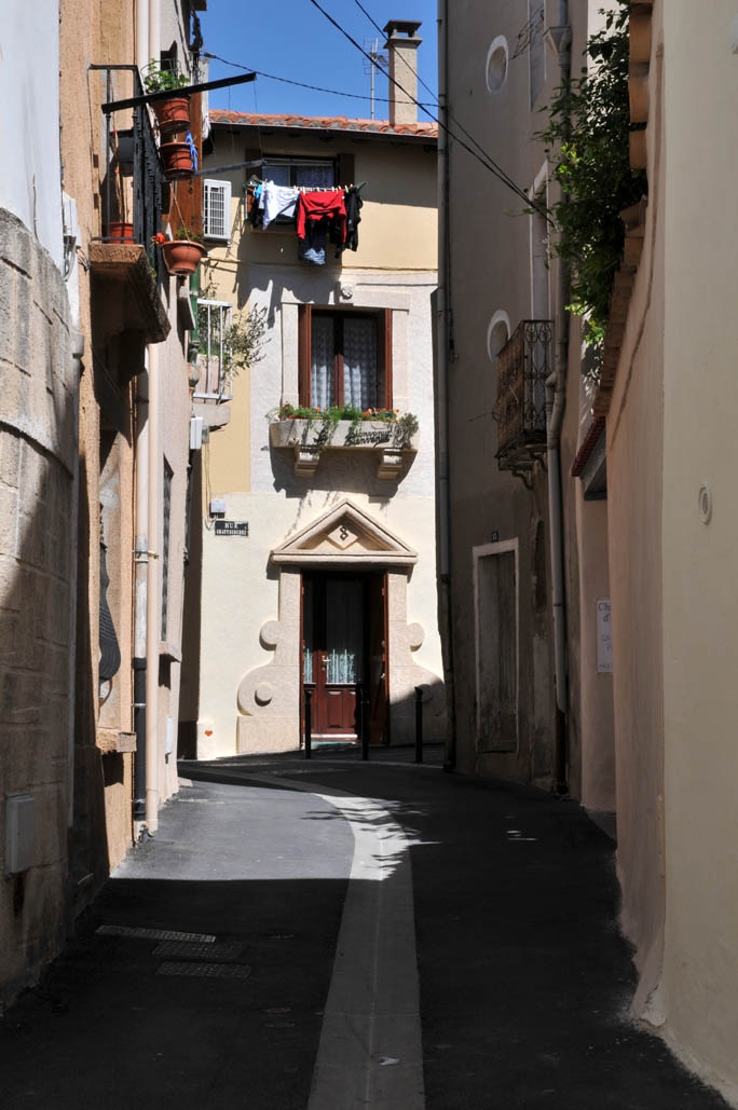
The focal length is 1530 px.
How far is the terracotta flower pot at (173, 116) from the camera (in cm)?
1169.5
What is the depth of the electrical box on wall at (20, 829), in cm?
596.9
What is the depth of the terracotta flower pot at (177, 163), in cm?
1157.8
